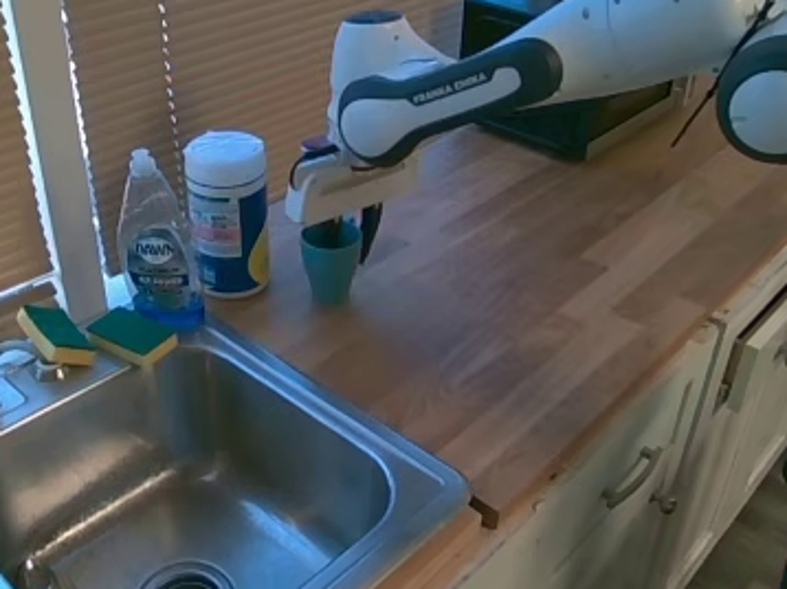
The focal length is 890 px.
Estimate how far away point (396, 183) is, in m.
1.163
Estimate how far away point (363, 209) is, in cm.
118.6
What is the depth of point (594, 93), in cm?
83.9
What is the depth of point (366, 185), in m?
1.129
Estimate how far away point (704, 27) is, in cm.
74.8
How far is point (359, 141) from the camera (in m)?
0.938
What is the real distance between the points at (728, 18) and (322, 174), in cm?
48.2
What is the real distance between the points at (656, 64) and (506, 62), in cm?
13.1
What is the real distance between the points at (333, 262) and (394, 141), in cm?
29.2
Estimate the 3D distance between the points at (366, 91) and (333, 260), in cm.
30.9
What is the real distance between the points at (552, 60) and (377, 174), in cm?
35.8
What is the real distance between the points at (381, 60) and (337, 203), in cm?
19.5
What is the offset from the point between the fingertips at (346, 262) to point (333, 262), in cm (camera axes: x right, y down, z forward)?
-1.9, -0.1, -3.5
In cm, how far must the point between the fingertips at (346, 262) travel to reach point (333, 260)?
4.2
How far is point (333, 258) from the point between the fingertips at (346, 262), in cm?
4.5
